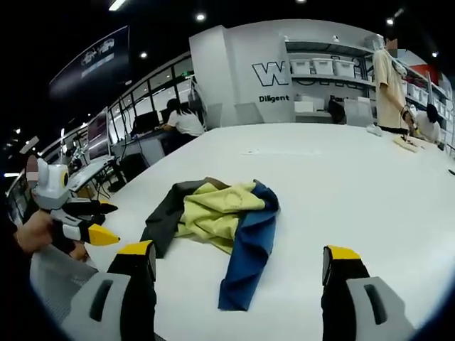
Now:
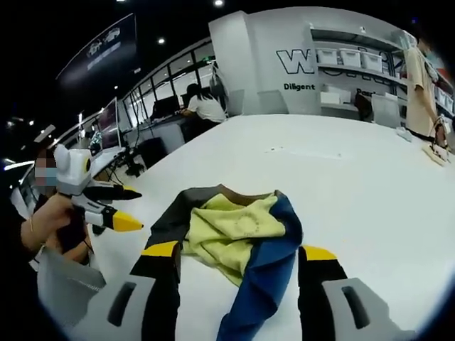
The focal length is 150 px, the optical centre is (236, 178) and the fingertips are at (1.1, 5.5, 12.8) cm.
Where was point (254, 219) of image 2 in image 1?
[238, 195]
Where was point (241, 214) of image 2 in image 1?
[227, 192]
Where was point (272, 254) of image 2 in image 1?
[256, 219]
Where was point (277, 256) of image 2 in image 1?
[260, 220]
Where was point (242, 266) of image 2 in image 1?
[233, 231]
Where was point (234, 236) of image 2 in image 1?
[223, 209]
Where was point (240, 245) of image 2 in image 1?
[228, 217]
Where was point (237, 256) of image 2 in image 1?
[227, 224]
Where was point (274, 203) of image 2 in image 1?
[254, 187]
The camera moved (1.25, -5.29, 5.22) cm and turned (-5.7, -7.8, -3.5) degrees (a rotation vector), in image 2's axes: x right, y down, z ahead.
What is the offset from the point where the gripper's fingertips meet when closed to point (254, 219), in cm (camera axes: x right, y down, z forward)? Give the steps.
Match in image 1: (238, 195)
Lens distortion: small
Corrected for the turn = (238, 195) rotated by (5.7, 7.8, 3.5) degrees = (258, 181)
Shift in y = 181 - 219 = -38 px
Pixels from centre = 181 - 178 = 3 px
Depth = (focal length * move down - pixels from centre * move ahead) / shift = (150 * (-5.29) - 3 * 5.22) / (-38) = (-793.5 - 15.66) / (-38) = -809.16 / (-38) = 21.3 cm
Right of the camera: about 2.7 cm
Down from the camera: about 6.0 cm
From the fingertips = (right, down, depth) - fingertips = (2.7, 6.0, 21.3) - (1.1, 5.5, 12.8) = (1.6, 0.5, 8.5) cm
Between the fingers? no
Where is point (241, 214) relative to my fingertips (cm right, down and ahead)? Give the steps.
Match in image 1: (227, 192)
Lens distortion: small
Corrected for the turn = (227, 192) rotated by (5.7, 7.8, 3.5) degrees = (247, 177)
Shift in y = 177 - 214 = -37 px
Pixels from centre = 177 - 178 = -1 px
Depth = (focal length * move down - pixels from centre * move ahead) / shift = (150 * (-5.29) - (-1) * 5.22) / (-37) = (-793.5 - (-5.22)) / (-37) = -788.28 / (-37) = 21.3 cm
Right of the camera: about 0.7 cm
Down from the camera: about 5.3 cm
From the fingertips = (right, down, depth) - fingertips = (0.7, 5.3, 21.3) - (1.1, 5.5, 12.8) = (-0.4, -0.2, 8.5) cm
Between the fingers? no
